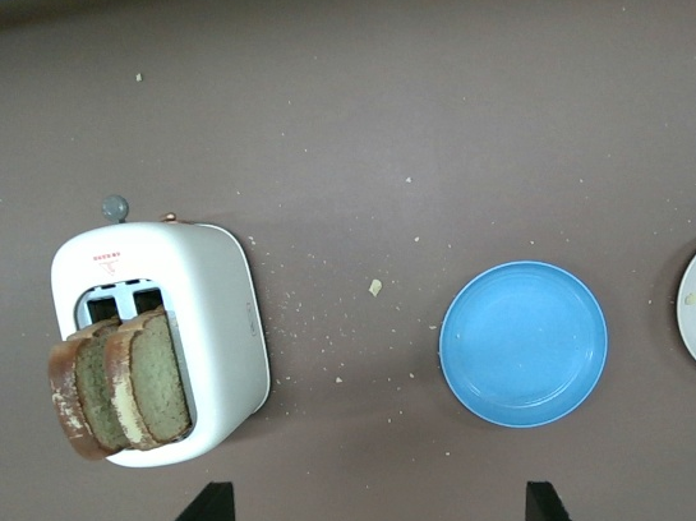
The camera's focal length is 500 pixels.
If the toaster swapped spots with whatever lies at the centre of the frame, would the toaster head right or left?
Right.

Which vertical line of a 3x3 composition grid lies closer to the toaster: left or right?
Left.

